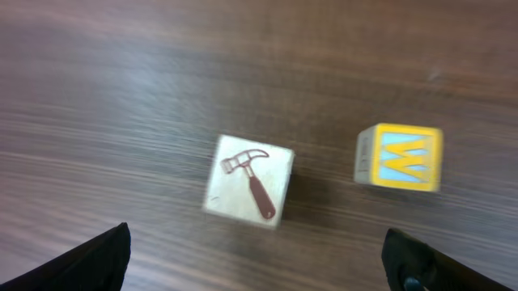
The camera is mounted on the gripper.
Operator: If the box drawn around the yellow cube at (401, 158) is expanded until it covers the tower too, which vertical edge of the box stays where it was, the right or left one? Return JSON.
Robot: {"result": "right"}
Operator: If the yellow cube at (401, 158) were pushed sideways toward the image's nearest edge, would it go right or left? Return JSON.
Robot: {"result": "right"}
